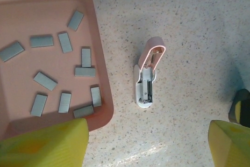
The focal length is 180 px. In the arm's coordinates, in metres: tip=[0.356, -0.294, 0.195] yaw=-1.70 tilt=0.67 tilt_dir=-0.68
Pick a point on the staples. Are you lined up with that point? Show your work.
Staples: pixel (45, 80)
Going straight down, the gripper lands at: (100, 96)
Gap right in the image ≈ -0.070 m
Gap up in the image ≈ 0.021 m
Image right, in the arm's axes = (cos(yaw), sin(yaw)) = (cos(-1.70), sin(-1.70)) = (-0.129, -0.992)
Image up, in the arm's axes = (-sin(yaw), cos(yaw)) = (0.992, -0.129)
Move = gap right × image right + gap up × image up = -0.070 × (-0.129, -0.992) + 0.021 × (0.992, -0.129) = (0.030, 0.067) m
Target = tip + move = (0.356, -0.294) + (0.030, 0.067) = (0.386, -0.227) m
Distance to move = √(0.030² + 0.067²) = 0.073 m
Lined up (within 0.02 m)? 0.073 ≥ 0.02, so no
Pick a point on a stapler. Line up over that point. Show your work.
Stapler: pixel (145, 86)
Going straight down, the gripper lands at: (100, 96)
Gap right in the image ≈ 0.063 m
Gap up in the image ≈ 0.013 m
Image right, in the arm's axes = (cos(yaw), sin(yaw)) = (cos(-1.70), sin(-1.70)) = (-0.129, -0.992)
Image up, in the arm's axes = (-sin(yaw), cos(yaw)) = (0.992, -0.129)
Move = gap right × image right + gap up × image up = 0.063 × (-0.129, -0.992) + 0.013 × (0.992, -0.129) = (0.005, -0.064) m
Target = tip + move = (0.356, -0.294) + (0.005, -0.064) = (0.361, -0.358) m
Distance to move = √(0.005² + (-0.064)²) = 0.064 m
Lined up before moving (within 0.02 m)? 0.064 ≥ 0.02, so no
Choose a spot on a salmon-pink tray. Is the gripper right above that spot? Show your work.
Salmon-pink tray: pixel (33, 1)
Going straight down, the gripper lands at: (100, 96)
Gap right in the image ≈ -0.089 m
Gap up in the image ≈ 0.124 m
Image right, in the arm's axes = (cos(yaw), sin(yaw)) = (cos(-1.70), sin(-1.70)) = (-0.129, -0.992)
Image up, in the arm's axes = (-sin(yaw), cos(yaw)) = (0.992, -0.129)
Move = gap right × image right + gap up × image up = -0.089 × (-0.129, -0.992) + 0.124 × (0.992, -0.129) = (0.134, 0.072) m
Target = tip + move = (0.356, -0.294) + (0.134, 0.072) = (0.490, -0.222) m
Distance to move = √(0.134² + 0.072²) = 0.152 m
Lined up (within 0.02 m)? 0.152 ≥ 0.02, so no
